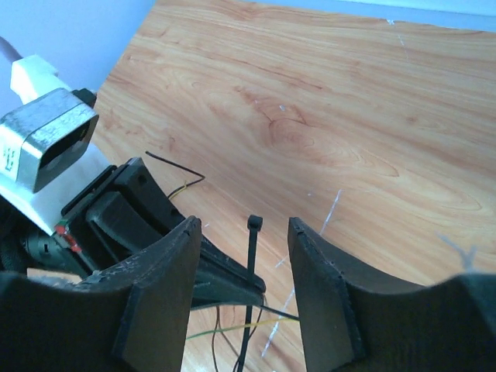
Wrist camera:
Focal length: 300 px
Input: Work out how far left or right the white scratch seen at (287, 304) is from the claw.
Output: Just about 4.4 cm to the right.
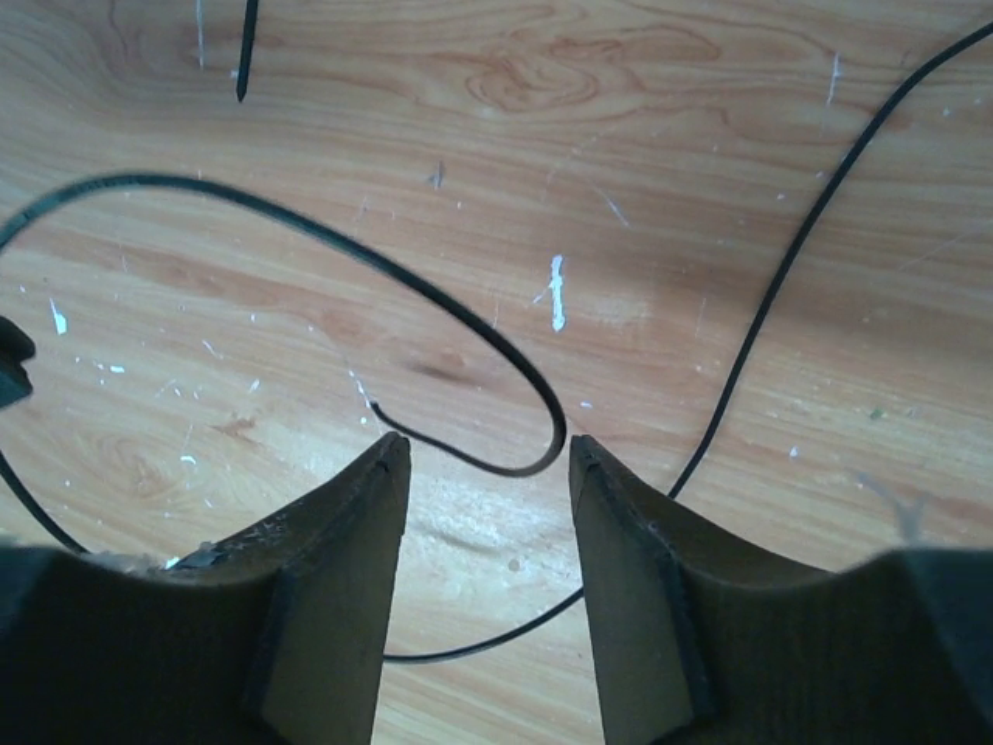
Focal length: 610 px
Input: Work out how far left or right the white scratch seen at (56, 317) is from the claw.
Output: Just about 21.1 cm to the left.
